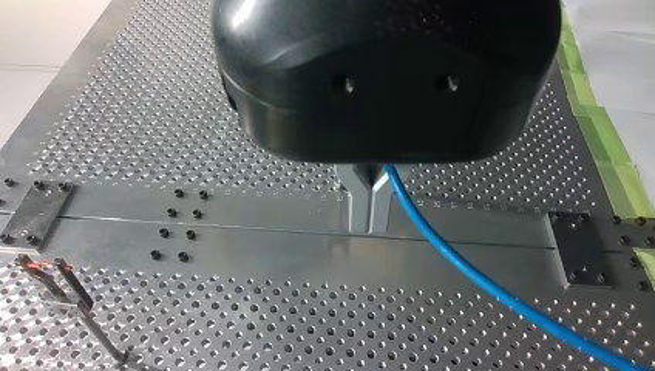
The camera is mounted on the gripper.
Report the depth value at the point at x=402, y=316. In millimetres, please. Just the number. 477
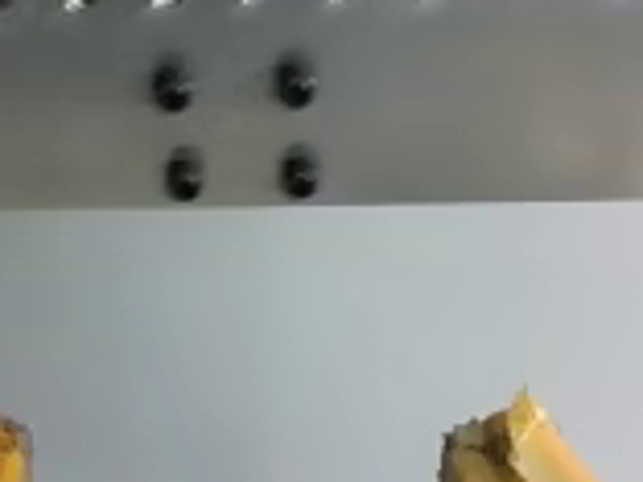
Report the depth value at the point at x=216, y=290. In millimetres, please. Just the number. 463
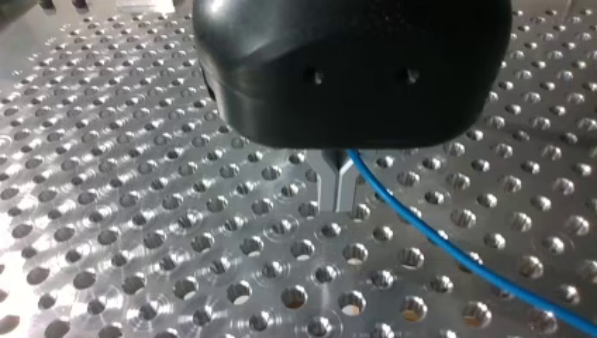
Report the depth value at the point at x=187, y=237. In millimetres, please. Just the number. 174
